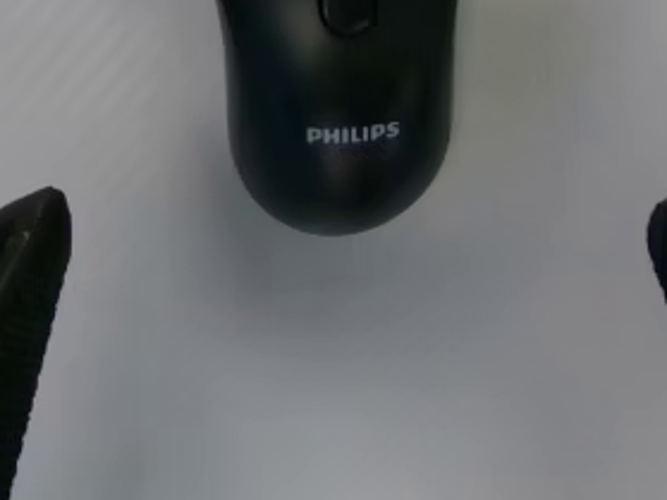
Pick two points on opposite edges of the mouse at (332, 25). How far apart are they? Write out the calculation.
Real span ≈ 5.0 cm
Edges: (221, 25), (455, 25)
Span in the image = 455 - 221 = 234 px
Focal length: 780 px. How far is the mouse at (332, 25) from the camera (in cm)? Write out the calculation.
Distance from the camera = focal length * real span / span in the image = 780 * 5.0 / 234 = 16.7 cm
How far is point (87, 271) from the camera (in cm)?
21.5
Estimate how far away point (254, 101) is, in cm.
17.2
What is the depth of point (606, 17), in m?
0.197
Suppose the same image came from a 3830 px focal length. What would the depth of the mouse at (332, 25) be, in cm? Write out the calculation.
Distance from the camera = focal length * real span / span in the image = 3830 * 5.0 / 234 = 81.8 cm
